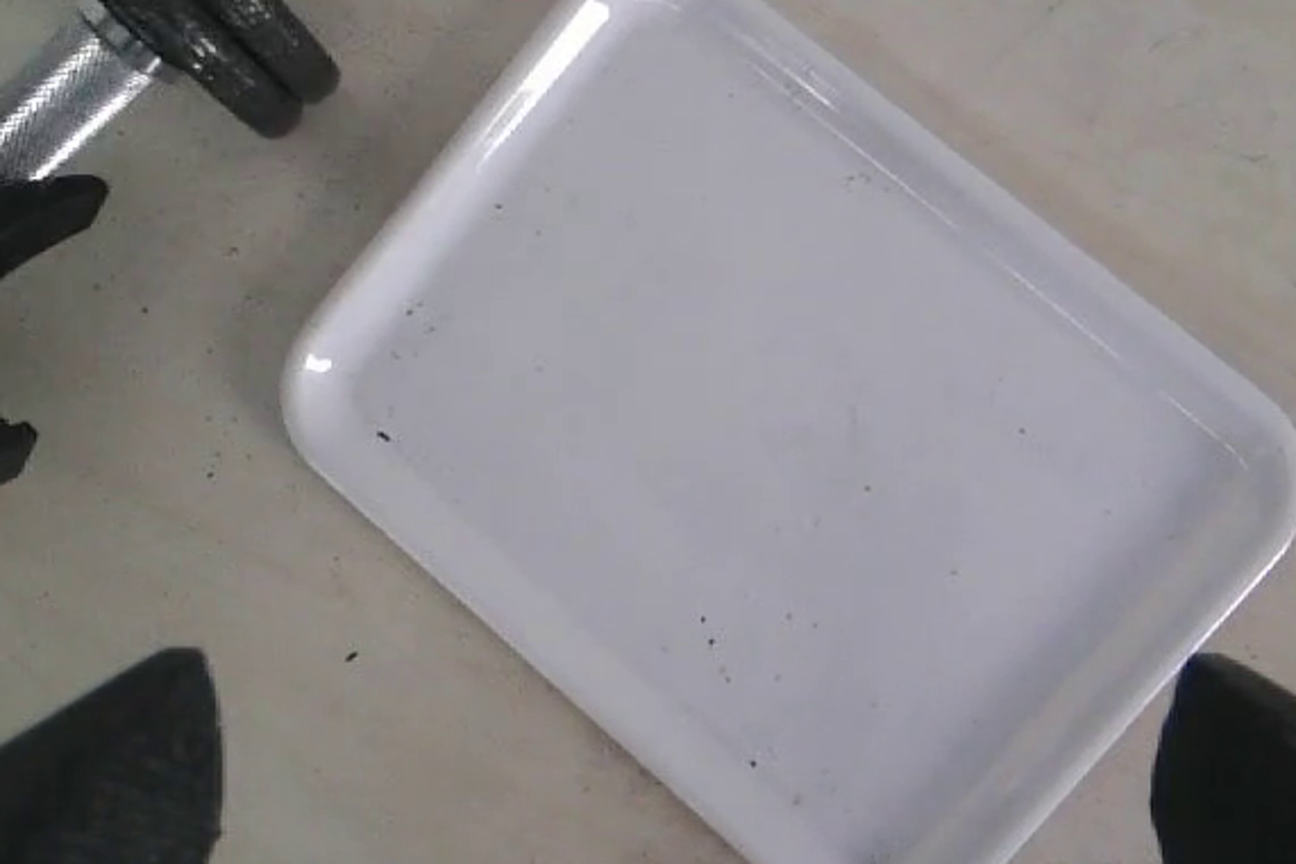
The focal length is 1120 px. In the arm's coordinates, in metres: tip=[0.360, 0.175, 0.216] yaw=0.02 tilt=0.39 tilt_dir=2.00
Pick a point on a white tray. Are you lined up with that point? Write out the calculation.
White tray: at (840, 488)
Spot straight below the gripper: (806, 542)
Error right in the image ≈ 0.010 m
Error up in the image ≈ 0.017 m
Image right, in the arm's axes = (cos(yaw), sin(yaw)) = (cos(0.02), sin(0.02)) = (1.000, 0.020)
Image up, in the arm's axes = (-sin(yaw), cos(yaw)) = (-0.020, 1.000)
Move = error right · image right + error up · image up = 0.010 · (1.000, 0.020) + 0.017 · (-0.020, 1.000) = (0.010, 0.017) m
New position = tip + move = (0.360, 0.175) + (0.010, 0.017) = (0.370, 0.192) m
Distance to move = √(0.010² + 0.017²) = 0.01972 m
Lined up (within 0.02 m)? 0.01972 < 0.02, so yes
